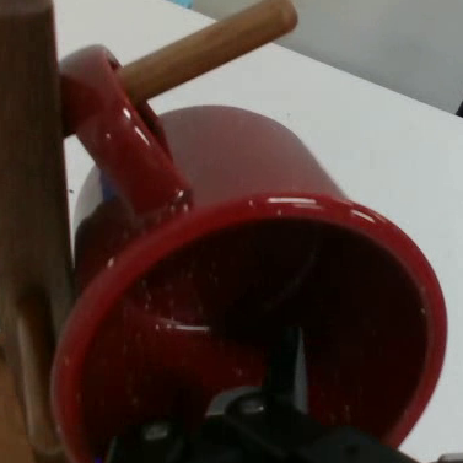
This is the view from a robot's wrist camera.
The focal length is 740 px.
- What distance separates the peg from the camera?
- Close to 17.5 centimetres.
- The peg — real length?
- About 4.4 centimetres, I think.
